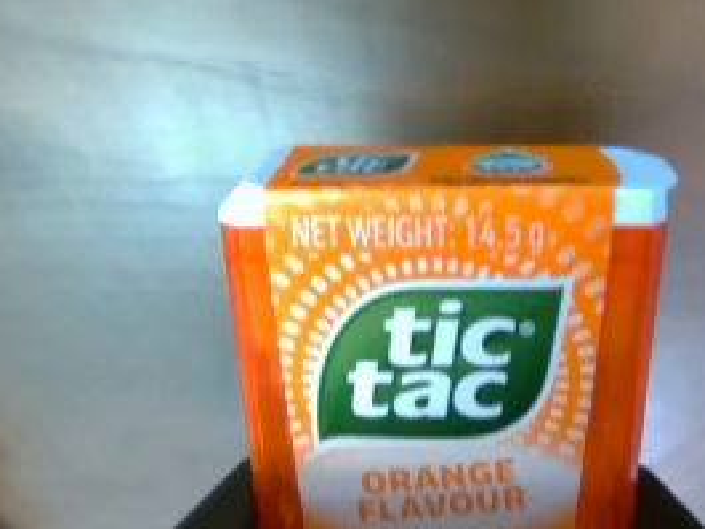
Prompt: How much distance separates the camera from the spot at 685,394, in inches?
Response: Looks like 5.7 in.

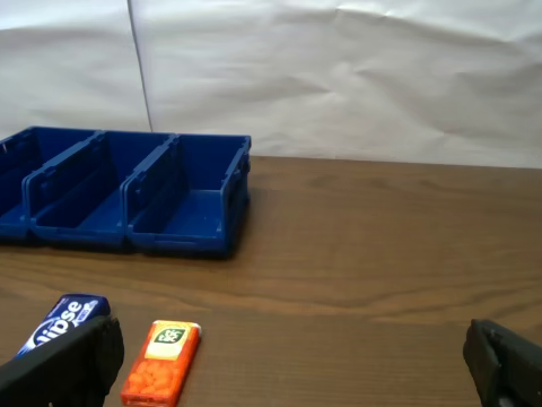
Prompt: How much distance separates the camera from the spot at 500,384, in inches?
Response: Looks like 3.2 in.

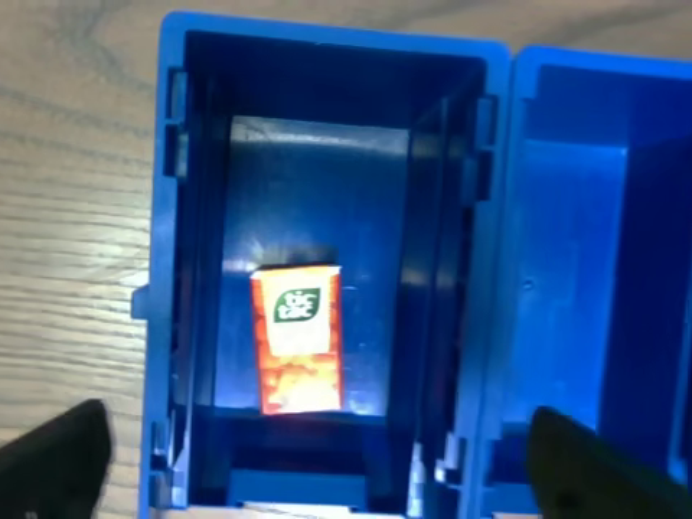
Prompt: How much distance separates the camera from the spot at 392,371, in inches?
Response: Looks like 8.5 in.

